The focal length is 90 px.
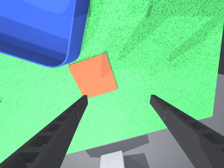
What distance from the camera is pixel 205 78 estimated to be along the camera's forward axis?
18.7 centimetres

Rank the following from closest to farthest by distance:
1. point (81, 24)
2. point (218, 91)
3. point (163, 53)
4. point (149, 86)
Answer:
point (81, 24)
point (163, 53)
point (149, 86)
point (218, 91)

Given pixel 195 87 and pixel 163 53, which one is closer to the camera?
pixel 163 53

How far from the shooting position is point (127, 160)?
1672 millimetres

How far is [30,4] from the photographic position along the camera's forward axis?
13.5cm

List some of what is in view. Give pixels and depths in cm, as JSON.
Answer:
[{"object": "tile", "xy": [94, 76], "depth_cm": 17.9}]

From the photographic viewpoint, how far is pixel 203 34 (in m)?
0.15

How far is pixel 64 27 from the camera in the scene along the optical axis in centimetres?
14.7

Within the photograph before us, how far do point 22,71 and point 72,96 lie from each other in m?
0.11

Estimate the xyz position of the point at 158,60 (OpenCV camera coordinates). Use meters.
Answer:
(0.091, -0.047, 0.171)

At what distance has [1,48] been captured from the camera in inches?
4.98

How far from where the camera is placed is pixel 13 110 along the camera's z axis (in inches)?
8.39

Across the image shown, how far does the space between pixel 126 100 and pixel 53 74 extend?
6.48 inches

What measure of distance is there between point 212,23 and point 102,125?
0.31m

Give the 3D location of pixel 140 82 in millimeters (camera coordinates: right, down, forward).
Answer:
(63, -3, 189)

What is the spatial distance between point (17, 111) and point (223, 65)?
71.7 cm

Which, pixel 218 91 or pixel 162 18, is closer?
pixel 162 18

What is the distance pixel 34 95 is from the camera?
0.20m
